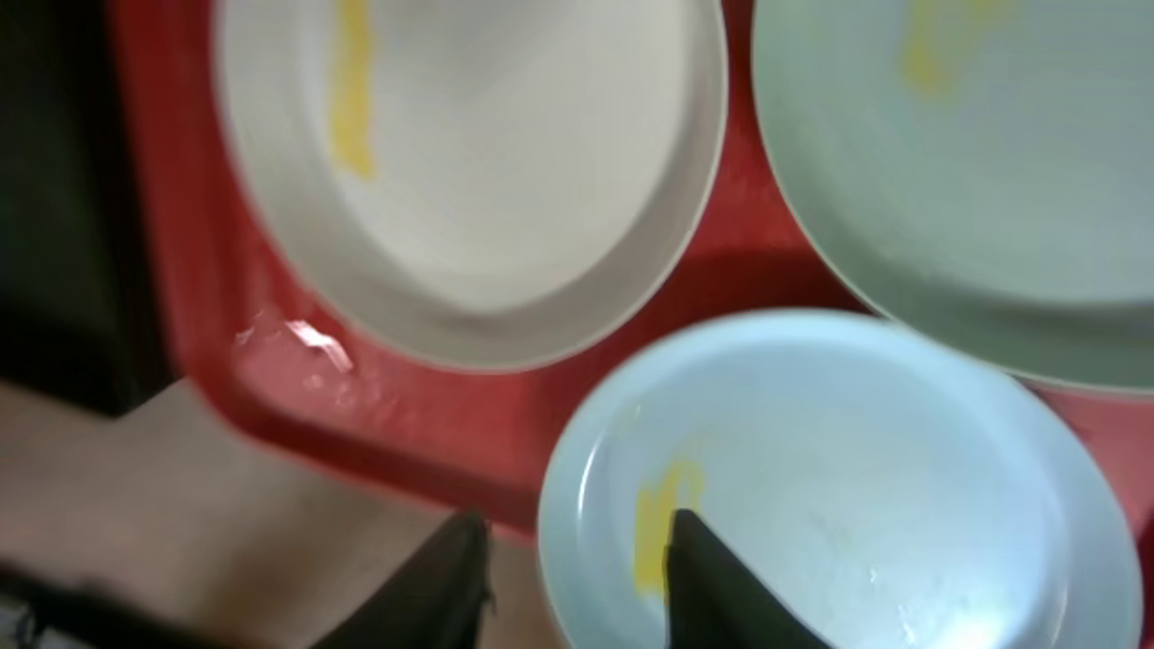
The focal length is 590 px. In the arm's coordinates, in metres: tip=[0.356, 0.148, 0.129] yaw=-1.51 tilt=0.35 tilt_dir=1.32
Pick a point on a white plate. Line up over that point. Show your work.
White plate: at (907, 498)
Where the gripper would land: (692, 307)
Offset right in the image: about 0.081 m
Offset up in the image: about -0.060 m
Image right, in the arm's axes = (cos(yaw), sin(yaw)) = (cos(-1.51), sin(-1.51)) = (0.061, -0.998)
Image up, in the arm's axes = (-sin(yaw), cos(yaw)) = (0.998, 0.061)
Move = offset right * image right + offset up * image up = 0.081 * (0.061, -0.998) + (-0.060) * (0.998, 0.061) = (-0.055, -0.084) m
New position = tip + move = (0.356, 0.148) + (-0.055, -0.084) = (0.301, 0.064) m
Length of the move = sqrt((-0.055)^2 + (-0.084)^2) = 0.100 m
Lined up already (within 0.02 m)? 0.100 >= 0.02, so no
